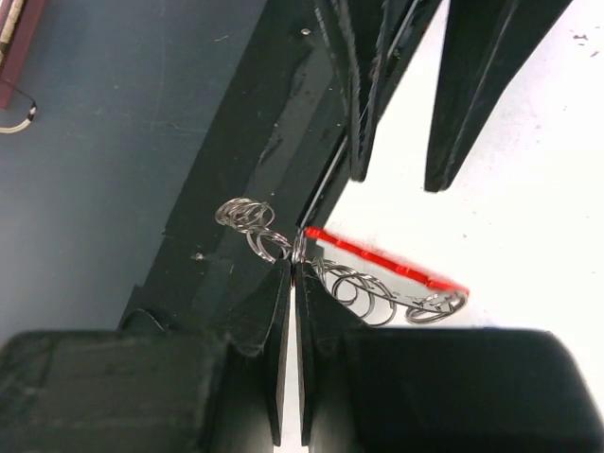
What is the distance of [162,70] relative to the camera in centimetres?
40.8

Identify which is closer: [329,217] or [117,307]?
[329,217]

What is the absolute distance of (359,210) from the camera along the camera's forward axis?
32.8 cm

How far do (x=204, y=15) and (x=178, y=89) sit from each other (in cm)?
8.2

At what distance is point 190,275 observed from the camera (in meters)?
0.386

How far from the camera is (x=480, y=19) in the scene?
10.3 centimetres

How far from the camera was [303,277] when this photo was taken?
0.403 feet

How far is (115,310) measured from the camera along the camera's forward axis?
0.421m

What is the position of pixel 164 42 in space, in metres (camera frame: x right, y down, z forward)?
(-0.153, -0.205, 0.409)

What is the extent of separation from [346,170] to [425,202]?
7.4 centimetres

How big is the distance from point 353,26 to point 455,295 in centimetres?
25.1

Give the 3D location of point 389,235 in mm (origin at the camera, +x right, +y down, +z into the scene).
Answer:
(74, 8, 317)

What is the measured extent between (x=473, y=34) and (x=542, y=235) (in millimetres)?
224

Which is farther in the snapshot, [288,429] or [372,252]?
[288,429]

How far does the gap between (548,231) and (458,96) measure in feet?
0.709

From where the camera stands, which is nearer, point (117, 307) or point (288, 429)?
point (288, 429)

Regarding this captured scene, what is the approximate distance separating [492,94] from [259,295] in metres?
0.088

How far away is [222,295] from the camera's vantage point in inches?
14.67

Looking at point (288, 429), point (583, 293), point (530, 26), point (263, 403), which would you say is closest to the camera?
point (263, 403)

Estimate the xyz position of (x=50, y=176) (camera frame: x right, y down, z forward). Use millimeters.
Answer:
(-319, -64, 466)

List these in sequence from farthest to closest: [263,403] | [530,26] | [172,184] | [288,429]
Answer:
[172,184], [288,429], [530,26], [263,403]

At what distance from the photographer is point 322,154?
0.341 m

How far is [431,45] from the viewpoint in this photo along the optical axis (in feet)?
1.019
